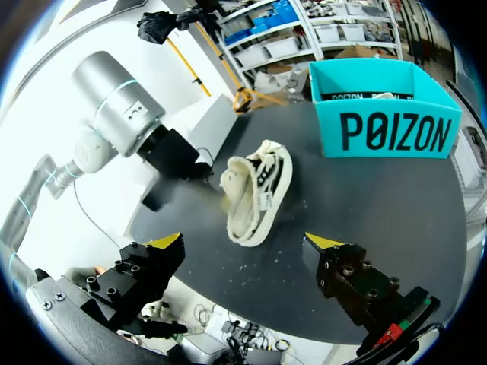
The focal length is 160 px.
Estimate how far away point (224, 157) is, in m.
0.56
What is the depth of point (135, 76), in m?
1.17
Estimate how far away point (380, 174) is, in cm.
25.9
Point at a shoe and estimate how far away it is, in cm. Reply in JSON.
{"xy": [256, 182], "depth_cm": 29.0}
